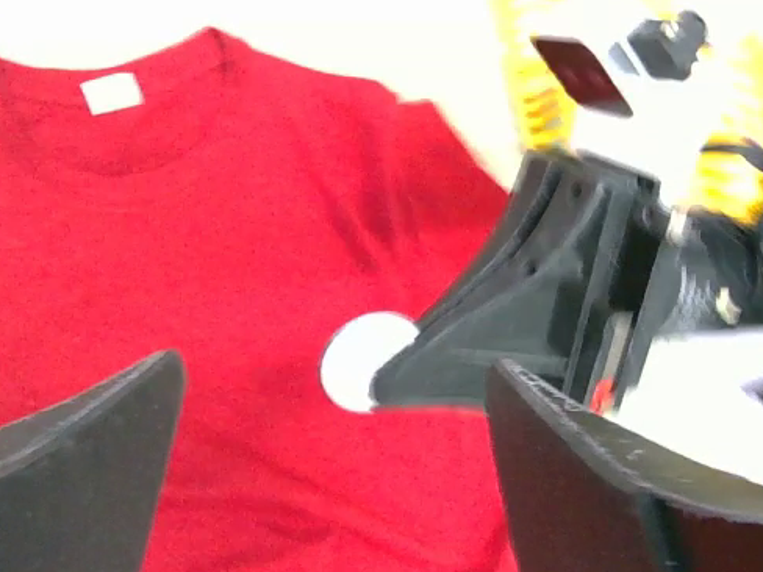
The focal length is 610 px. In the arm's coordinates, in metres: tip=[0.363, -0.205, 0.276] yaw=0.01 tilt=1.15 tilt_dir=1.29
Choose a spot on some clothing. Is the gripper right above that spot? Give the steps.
Clothing: pixel (47, 244)
Going straight down, the gripper lands at: (114, 388)
Error right in the picture ≈ -0.044 m
Error up in the picture ≈ 0.081 m
Picture right, in the arm's axes = (cos(yaw), sin(yaw)) = (cos(0.01), sin(0.01)) = (1.000, 0.010)
Picture up, in the arm's axes = (-sin(yaw), cos(yaw)) = (-0.010, 1.000)
Move = error right * picture right + error up * picture up = -0.044 * (1.000, 0.010) + 0.081 * (-0.010, 1.000) = (-0.045, 0.081) m
New position = tip + move = (0.363, -0.205) + (-0.045, 0.081) = (0.318, -0.124) m
Distance to move = sqrt((-0.045)^2 + 0.081^2) = 0.093 m
Lined up (within 0.02 m)? 0.093 >= 0.02, so no
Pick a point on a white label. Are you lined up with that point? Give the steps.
White label: pixel (113, 92)
Going straight down, the gripper lands at: (114, 388)
Error right in the picture ≈ -0.016 m
Error up in the picture ≈ 0.186 m
Picture right, in the arm's axes = (cos(yaw), sin(yaw)) = (cos(0.01), sin(0.01)) = (1.000, 0.010)
Picture up, in the arm's axes = (-sin(yaw), cos(yaw)) = (-0.010, 1.000)
Move = error right * picture right + error up * picture up = -0.016 * (1.000, 0.010) + 0.186 * (-0.010, 1.000) = (-0.018, 0.186) m
New position = tip + move = (0.363, -0.205) + (-0.018, 0.186) = (0.345, -0.019) m
Distance to move = sqrt((-0.018)^2 + 0.186^2) = 0.187 m
Lined up (within 0.02 m)? 0.187 >= 0.02, so no
